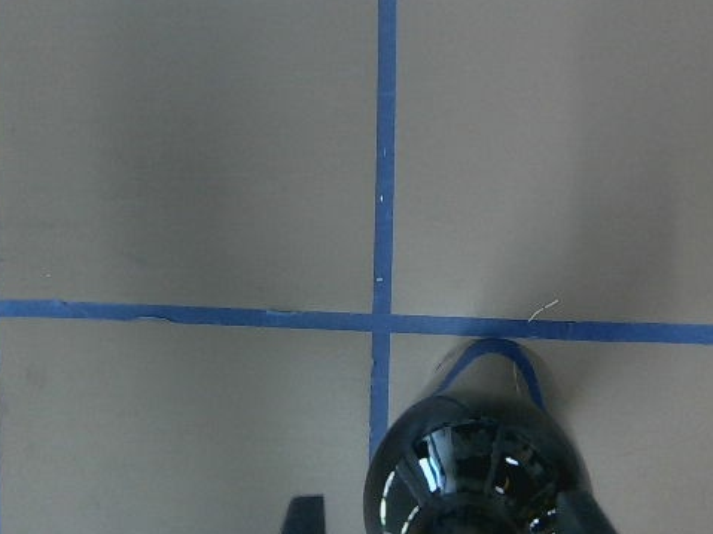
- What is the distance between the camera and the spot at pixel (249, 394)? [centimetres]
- 39.3 centimetres
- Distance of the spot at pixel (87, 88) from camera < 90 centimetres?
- Yes
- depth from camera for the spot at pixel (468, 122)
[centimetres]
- 35.7 centimetres
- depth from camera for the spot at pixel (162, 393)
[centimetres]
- 40.6 centimetres
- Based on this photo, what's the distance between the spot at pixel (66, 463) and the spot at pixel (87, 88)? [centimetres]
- 22.3 centimetres
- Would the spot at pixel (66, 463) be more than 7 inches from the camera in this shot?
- Yes
